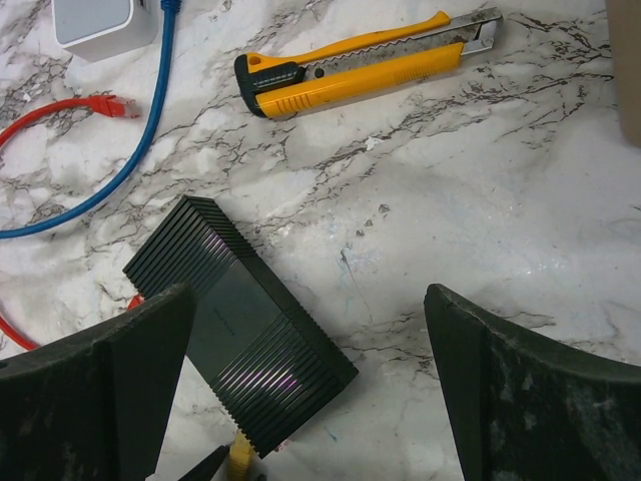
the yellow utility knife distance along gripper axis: 12.4cm
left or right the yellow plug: Left
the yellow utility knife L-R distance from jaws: Right by 3.5cm
